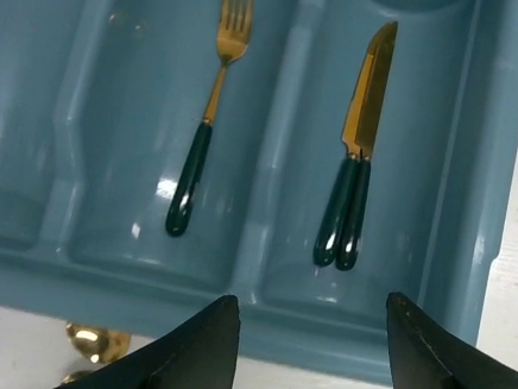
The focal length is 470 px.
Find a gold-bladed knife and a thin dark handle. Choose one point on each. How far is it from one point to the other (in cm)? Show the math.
Gold-bladed knife: at (339, 237), depth ≈ 34.1 cm
Thin dark handle: at (179, 211), depth ≈ 33.0 cm
Gap in the image plane ≈ 11.4 cm
Depth gap = 34.1 - 33.0 = 1.1 cm
Straight-line distance = √(gap in the image plane² + depth gap²) = √(11.4² + 1.1²) = 11.5 cm
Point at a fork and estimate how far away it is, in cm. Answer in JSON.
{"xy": [233, 37], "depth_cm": 34.4}
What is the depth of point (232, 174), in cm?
34.1
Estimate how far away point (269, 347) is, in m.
0.252
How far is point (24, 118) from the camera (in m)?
0.328
